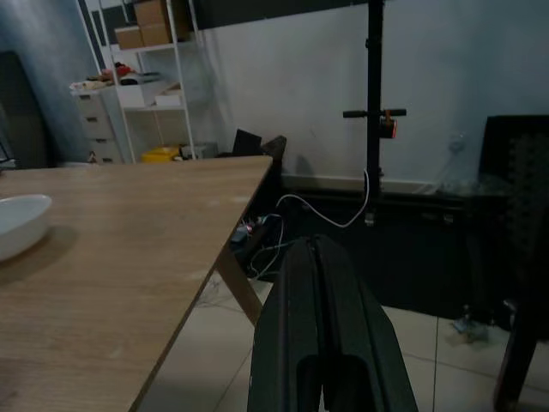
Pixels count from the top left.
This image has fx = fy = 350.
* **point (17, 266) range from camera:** 42.6 centimetres.
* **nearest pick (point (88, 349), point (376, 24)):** Point (88, 349).
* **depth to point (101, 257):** 42.1 centimetres.
